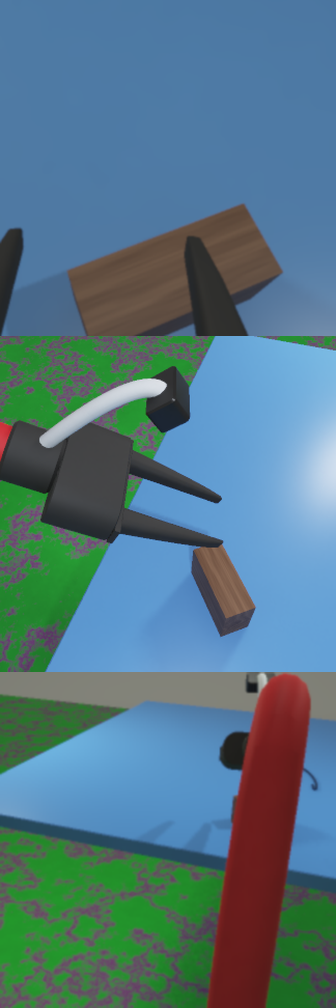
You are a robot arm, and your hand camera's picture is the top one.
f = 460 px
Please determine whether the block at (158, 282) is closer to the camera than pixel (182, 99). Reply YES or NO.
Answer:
YES
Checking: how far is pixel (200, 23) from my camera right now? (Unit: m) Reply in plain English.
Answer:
The camera sees pixel (200, 23) at a depth of 0.373 metres.
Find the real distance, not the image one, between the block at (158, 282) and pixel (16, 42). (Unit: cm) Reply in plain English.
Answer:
The distance separating the block at (158, 282) and pixel (16, 42) is roughly 22.6 centimetres.
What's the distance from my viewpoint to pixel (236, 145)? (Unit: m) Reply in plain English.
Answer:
Relative to the camera, pixel (236, 145) sits at a depth of 0.323 metres.
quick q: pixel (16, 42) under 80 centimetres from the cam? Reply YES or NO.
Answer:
YES
